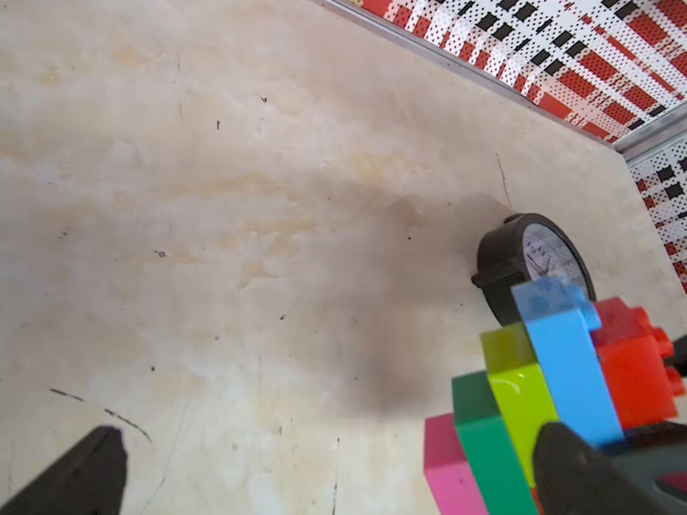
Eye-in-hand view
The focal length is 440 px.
If a robot asked for the rightmost of the red block at (633, 346) and the pink two-by-two block at (447, 470) picked the red block at (633, 346), did it make a mistake? Return JSON.
Answer:
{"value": "no"}
If I tell someone standing where the camera is to look right of the pink two-by-two block at (447, 470) to find the red block at (633, 346), is that correct advice? Return JSON.
Answer:
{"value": "yes"}
If a banner gradually covered the image from the top down, which of the red block at (633, 346) or the pink two-by-two block at (447, 470) would be hidden first? Return JSON.
Answer:
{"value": "the red block"}
